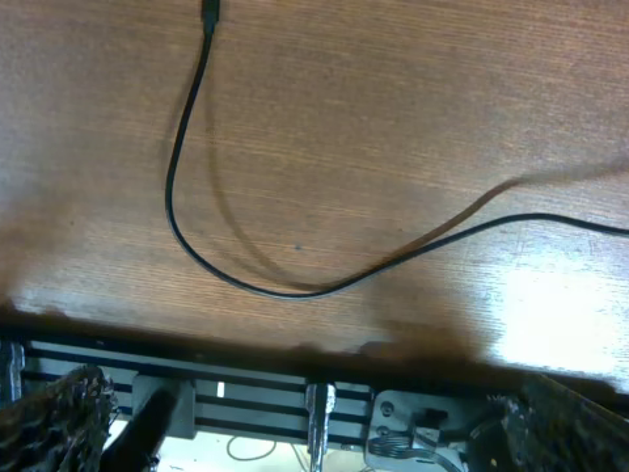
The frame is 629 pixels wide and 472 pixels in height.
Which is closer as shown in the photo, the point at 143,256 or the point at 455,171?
the point at 455,171

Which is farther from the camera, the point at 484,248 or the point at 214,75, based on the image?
the point at 484,248

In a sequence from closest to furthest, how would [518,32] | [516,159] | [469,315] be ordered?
[518,32]
[516,159]
[469,315]

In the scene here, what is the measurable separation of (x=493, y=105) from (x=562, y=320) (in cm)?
16.3

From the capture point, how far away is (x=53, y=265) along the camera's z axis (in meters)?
0.316

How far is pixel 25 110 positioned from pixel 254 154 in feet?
0.521

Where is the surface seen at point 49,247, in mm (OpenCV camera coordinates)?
(-196, 8, 312)

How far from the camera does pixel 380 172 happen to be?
0.285 m

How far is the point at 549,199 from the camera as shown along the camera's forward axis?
284 mm

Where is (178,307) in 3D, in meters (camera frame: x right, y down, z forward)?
(-0.102, 0.054, 0.320)

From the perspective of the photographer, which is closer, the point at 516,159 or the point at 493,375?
the point at 516,159

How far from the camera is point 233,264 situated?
30.8 cm

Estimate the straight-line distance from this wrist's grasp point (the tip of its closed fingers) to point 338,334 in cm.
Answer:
22.8

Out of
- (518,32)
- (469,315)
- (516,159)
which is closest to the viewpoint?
(518,32)

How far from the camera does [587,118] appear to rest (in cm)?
26.8

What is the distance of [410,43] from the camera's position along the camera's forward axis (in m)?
0.262

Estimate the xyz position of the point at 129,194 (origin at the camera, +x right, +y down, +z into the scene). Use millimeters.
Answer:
(-130, -29, 298)

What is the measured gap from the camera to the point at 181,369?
0.313 metres

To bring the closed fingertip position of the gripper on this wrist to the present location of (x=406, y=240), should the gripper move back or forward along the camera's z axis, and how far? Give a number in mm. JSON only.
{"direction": "forward", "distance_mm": 201}

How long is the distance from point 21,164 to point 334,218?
22.3 centimetres

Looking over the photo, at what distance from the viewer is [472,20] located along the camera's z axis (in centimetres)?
25.7

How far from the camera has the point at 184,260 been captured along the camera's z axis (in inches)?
12.17

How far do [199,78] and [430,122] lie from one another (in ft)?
0.497

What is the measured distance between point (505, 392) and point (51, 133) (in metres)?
0.377

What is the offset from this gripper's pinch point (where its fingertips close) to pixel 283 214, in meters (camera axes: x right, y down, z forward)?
(-0.021, -0.050, 0.201)

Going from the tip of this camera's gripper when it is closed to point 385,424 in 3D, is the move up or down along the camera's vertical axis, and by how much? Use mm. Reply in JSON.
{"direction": "down", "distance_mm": 99}

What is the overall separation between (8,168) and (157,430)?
210 mm
